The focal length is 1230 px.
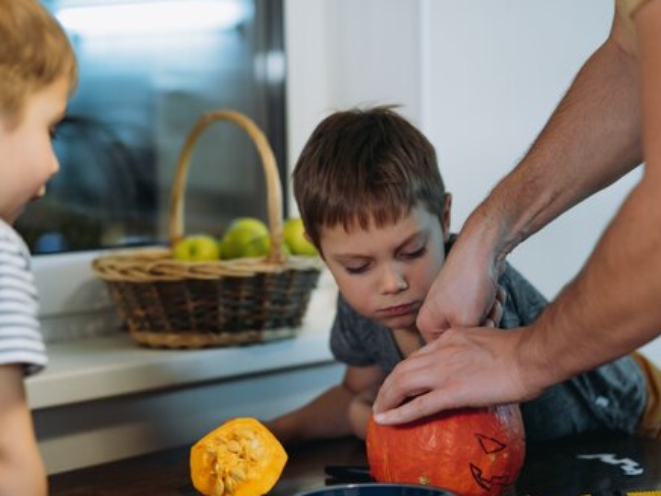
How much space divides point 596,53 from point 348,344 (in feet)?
2.27

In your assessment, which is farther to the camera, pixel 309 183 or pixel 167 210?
pixel 167 210

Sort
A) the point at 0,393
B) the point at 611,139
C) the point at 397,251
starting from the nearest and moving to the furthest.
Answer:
the point at 0,393 < the point at 611,139 < the point at 397,251

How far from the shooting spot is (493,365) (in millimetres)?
1163

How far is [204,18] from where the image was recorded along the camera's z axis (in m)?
2.42

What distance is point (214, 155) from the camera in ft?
8.10

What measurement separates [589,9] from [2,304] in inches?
77.9

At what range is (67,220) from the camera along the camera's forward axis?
2.20 meters

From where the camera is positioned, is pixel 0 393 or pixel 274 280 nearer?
pixel 0 393

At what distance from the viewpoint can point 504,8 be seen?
249 centimetres

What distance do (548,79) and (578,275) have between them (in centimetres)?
161

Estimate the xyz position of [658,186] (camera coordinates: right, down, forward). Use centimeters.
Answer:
(24, -5, 91)

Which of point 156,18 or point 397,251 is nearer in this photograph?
point 397,251

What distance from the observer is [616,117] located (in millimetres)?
1319

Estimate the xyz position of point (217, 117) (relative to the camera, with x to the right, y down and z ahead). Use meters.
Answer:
(-0.20, -0.23, 2.15)

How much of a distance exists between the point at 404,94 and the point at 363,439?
913mm

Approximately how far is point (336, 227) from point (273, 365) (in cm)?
50

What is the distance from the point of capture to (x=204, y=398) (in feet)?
6.92

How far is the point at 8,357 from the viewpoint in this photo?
0.91m

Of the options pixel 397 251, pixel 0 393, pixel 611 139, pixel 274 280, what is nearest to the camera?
pixel 0 393

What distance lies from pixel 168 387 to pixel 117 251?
36 centimetres

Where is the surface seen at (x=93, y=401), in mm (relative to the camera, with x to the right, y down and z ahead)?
(-379, 245, 1967)

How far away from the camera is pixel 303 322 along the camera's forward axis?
7.31 ft
